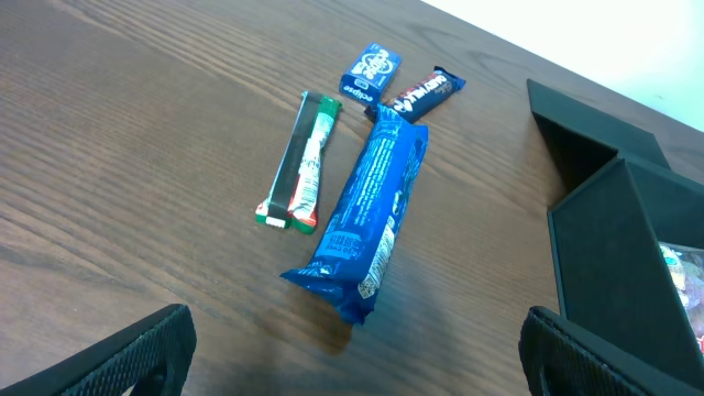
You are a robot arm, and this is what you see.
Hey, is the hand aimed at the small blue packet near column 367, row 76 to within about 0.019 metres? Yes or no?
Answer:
no
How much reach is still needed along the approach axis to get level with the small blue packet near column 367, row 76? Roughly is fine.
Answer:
Estimated 0.28 metres.
